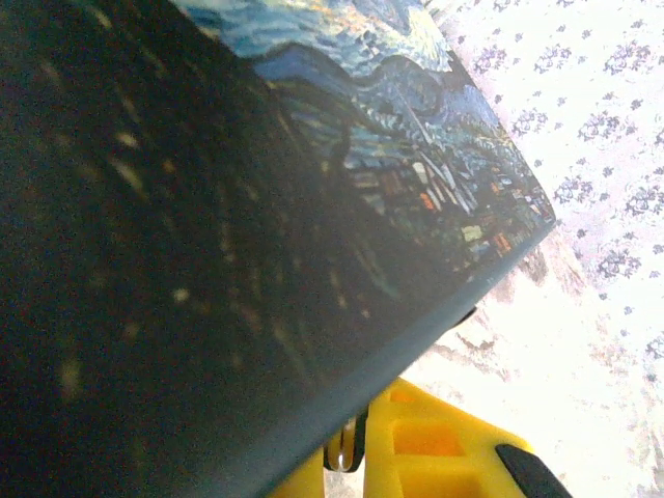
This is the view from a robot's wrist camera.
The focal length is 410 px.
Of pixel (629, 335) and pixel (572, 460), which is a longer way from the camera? pixel (629, 335)
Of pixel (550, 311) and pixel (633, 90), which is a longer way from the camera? pixel (633, 90)
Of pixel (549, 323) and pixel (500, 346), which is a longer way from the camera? pixel (549, 323)
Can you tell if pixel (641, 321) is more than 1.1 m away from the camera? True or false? False.
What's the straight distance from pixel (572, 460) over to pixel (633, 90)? Somewhere around 0.478 m.
